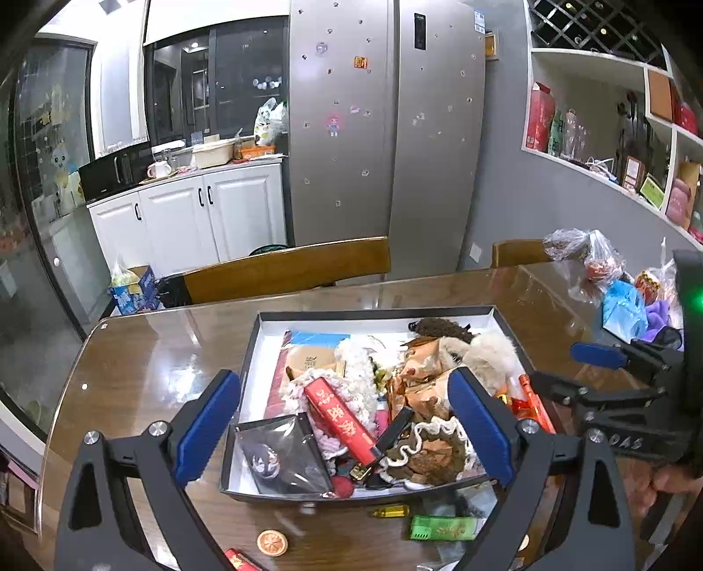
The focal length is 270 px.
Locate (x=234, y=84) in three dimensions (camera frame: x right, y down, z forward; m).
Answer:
(-0.746, -1.420, 1.310)

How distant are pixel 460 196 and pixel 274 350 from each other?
1.263 m

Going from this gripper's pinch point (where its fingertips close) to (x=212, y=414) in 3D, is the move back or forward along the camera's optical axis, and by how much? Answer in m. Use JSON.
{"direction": "back", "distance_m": 0.048}

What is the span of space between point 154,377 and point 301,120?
0.994 metres

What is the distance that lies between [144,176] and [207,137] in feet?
1.592

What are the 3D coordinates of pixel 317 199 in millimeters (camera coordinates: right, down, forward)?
(-117, -406, 1103)

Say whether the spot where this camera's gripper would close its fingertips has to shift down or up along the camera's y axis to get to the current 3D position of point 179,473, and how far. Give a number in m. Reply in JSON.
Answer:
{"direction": "down", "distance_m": 0.017}

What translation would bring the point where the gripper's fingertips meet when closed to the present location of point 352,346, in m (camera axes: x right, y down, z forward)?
(0.008, 0.017, 0.132)

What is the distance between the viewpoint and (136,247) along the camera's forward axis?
1341mm

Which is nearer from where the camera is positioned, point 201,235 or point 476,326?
point 476,326

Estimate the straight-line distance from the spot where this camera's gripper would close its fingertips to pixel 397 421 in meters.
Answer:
0.097

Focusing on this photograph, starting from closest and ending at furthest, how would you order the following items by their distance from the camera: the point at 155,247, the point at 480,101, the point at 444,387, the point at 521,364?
1. the point at 444,387
2. the point at 521,364
3. the point at 480,101
4. the point at 155,247

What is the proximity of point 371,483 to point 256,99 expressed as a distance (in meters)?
2.019

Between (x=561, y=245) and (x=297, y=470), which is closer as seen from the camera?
(x=297, y=470)

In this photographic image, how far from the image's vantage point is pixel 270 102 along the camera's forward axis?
123.7 centimetres

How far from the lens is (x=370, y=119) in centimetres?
93.0

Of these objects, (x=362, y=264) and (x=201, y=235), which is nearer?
(x=362, y=264)

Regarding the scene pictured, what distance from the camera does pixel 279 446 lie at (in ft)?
0.554

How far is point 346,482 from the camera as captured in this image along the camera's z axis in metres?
0.170

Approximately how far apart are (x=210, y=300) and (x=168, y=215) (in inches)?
49.09

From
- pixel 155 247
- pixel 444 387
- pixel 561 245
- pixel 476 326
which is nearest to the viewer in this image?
pixel 444 387

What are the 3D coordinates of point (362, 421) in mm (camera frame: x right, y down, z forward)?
(14, 98, 192)

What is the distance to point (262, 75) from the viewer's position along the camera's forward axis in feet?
4.321

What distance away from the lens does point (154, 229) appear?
1.322m

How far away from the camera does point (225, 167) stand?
49.89 inches

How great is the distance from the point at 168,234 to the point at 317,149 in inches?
41.94

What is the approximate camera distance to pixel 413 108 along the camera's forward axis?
0.919 metres
